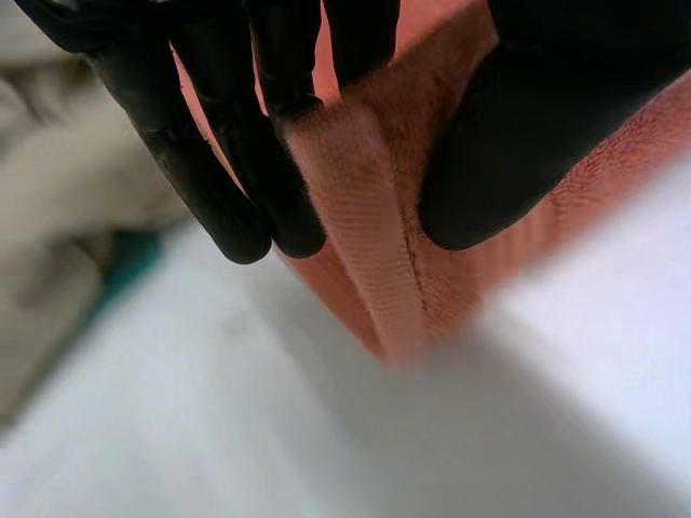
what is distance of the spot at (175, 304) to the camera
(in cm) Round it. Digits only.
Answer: 26
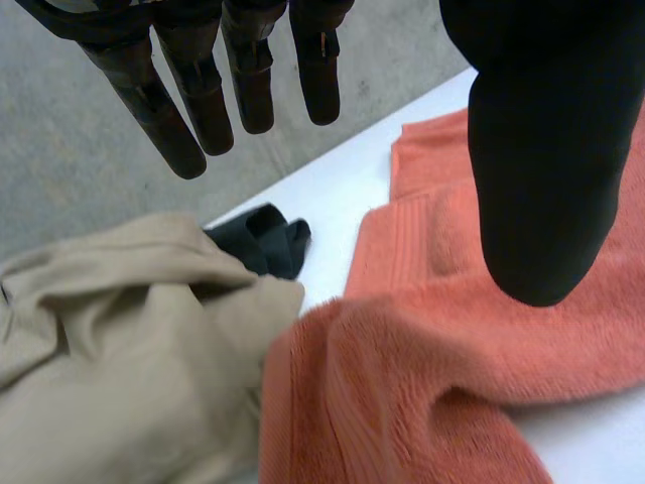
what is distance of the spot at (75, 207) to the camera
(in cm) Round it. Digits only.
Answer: 56
